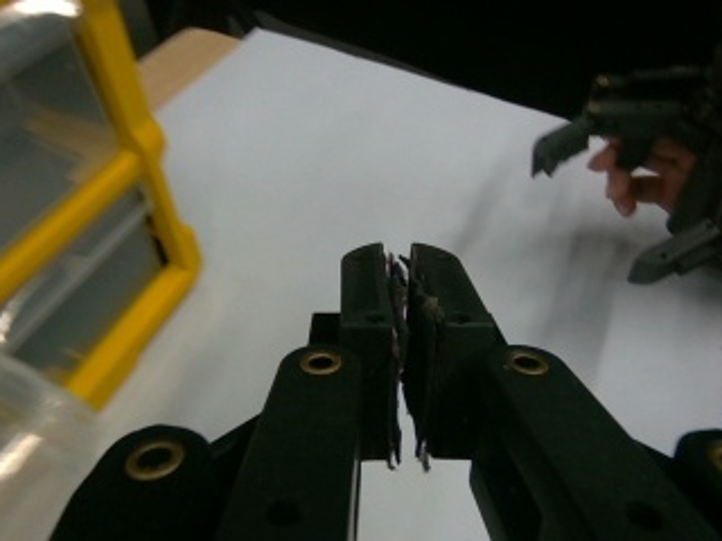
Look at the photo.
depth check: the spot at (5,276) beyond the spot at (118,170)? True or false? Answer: false
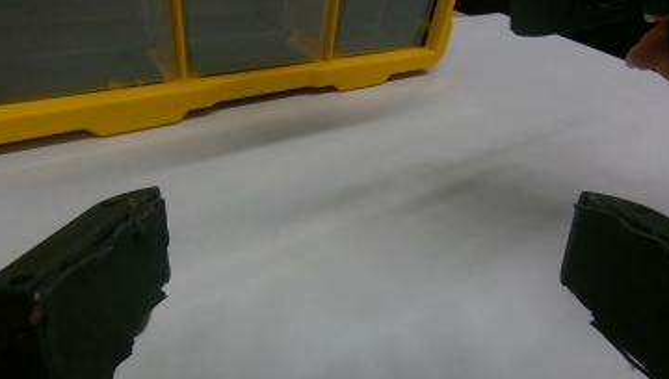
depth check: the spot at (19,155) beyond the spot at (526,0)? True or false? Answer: true
